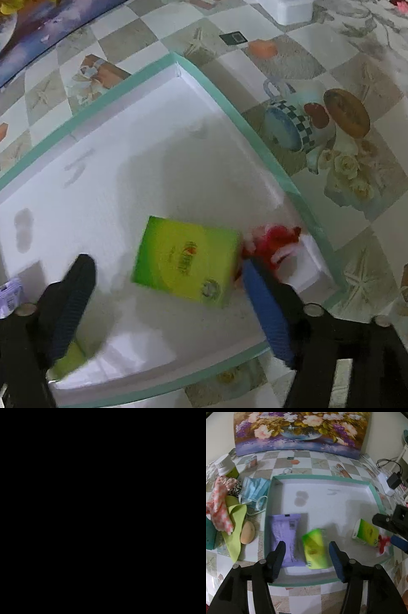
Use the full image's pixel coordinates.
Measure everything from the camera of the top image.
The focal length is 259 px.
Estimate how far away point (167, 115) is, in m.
0.22
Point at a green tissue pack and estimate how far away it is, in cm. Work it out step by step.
Location: (186, 261)
Edge pixels: (180, 297), (196, 224)
Size in pixels = √((196 - 180)² + (297 - 224)²) = 75 px
Actual size ≈ 4.8 cm
Depth = focal length × actual size / size in pixels = 259 × 4.8 / 75 = 16.6 cm
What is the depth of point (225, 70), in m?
0.22
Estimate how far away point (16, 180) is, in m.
0.24
